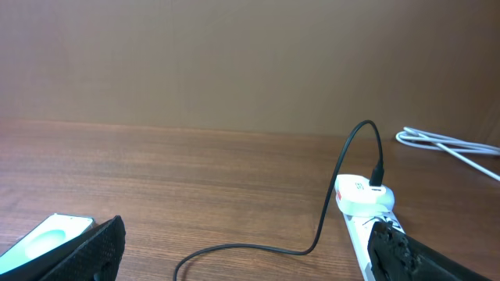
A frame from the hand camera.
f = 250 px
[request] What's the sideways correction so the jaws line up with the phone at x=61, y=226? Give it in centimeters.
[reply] left by 24.6 centimeters
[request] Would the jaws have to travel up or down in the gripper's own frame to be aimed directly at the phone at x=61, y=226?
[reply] down
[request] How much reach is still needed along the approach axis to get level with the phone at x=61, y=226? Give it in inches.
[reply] 7.0 inches
